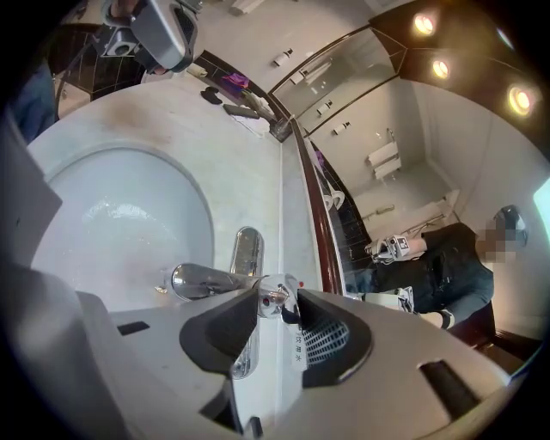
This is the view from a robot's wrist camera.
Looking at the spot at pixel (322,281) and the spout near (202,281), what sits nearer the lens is the spout near (202,281).
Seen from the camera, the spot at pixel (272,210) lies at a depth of 36.1 centimeters.
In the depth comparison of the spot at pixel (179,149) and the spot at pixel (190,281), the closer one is the spot at pixel (190,281).
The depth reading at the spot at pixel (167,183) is 20.5 centimeters.
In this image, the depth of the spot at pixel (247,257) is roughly 23.6 centimeters.
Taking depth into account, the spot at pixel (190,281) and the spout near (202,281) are 1.1 centimeters apart.
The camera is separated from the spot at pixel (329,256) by 21.4 centimeters.
